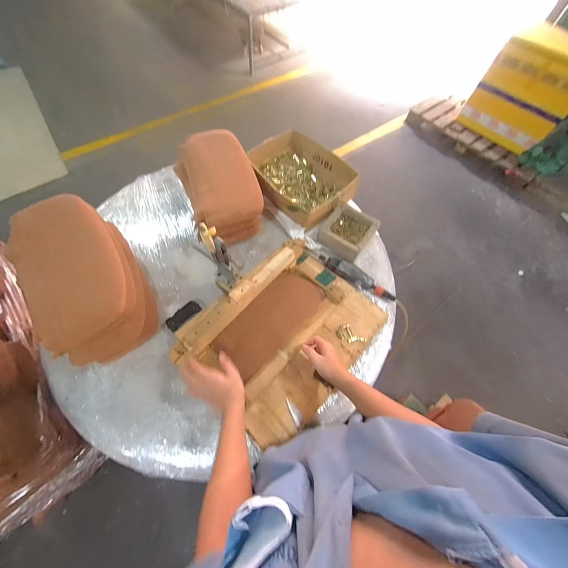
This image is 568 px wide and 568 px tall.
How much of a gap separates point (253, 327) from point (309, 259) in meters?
0.290

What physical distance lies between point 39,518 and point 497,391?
2396mm

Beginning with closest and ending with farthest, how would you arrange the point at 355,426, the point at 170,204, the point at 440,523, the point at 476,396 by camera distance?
1. the point at 440,523
2. the point at 355,426
3. the point at 170,204
4. the point at 476,396

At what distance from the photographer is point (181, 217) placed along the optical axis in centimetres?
100.7

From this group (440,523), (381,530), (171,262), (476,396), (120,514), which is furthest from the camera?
(476,396)

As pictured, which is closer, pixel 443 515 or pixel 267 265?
pixel 443 515

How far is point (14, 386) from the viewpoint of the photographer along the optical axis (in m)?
0.740

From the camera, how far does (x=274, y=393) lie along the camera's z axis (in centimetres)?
73.5

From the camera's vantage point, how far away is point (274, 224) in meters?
1.000

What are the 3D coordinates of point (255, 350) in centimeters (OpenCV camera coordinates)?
(-7.9, 18.3, 73.5)

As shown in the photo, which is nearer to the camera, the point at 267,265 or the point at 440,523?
the point at 440,523

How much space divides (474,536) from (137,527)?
1.750 m

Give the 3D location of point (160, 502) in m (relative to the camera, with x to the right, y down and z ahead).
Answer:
(-0.621, 1.089, 1.334)

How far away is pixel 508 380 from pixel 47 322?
81.78 inches

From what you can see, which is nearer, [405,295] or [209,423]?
[209,423]

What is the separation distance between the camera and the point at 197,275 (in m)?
0.905

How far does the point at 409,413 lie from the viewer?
499mm

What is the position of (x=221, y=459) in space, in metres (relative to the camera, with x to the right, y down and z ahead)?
(-0.114, 0.316, 0.484)

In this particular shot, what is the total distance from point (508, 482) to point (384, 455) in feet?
0.343

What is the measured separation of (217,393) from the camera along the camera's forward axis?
582mm

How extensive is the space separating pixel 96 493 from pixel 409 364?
1.713 m

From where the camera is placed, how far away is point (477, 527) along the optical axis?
6.83 inches

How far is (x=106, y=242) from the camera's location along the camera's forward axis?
0.695m
